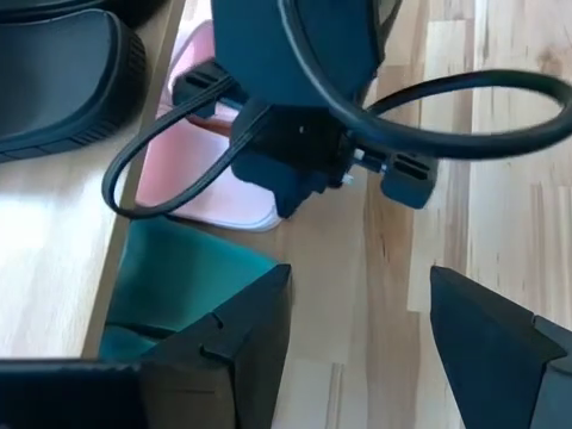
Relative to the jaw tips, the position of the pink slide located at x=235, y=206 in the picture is higher.
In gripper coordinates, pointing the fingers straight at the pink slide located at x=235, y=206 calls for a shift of 103 millimeters left and 61 millimeters down.
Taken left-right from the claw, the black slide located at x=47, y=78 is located 177 millimeters left.
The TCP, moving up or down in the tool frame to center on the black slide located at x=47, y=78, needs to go 56 millimeters up.
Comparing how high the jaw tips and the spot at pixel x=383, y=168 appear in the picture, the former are lower.
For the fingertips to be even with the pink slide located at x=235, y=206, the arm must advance 255 millimeters.
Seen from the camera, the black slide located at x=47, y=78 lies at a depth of 223 millimeters.
